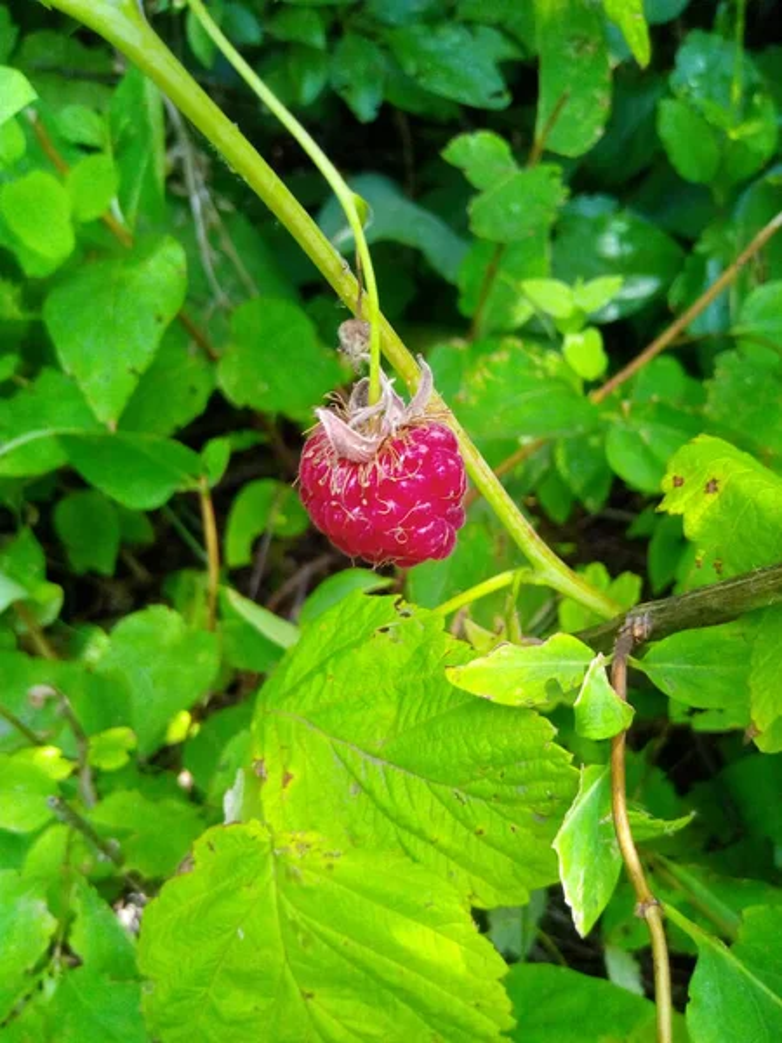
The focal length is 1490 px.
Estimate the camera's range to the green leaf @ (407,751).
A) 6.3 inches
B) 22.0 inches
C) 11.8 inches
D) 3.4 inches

A)

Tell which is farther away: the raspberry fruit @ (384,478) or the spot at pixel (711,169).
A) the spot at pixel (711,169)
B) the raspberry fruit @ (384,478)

A)

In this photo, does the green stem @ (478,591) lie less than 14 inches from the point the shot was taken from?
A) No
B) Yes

B)

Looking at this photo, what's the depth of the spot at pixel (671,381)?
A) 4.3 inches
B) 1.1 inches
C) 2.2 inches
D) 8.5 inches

D)

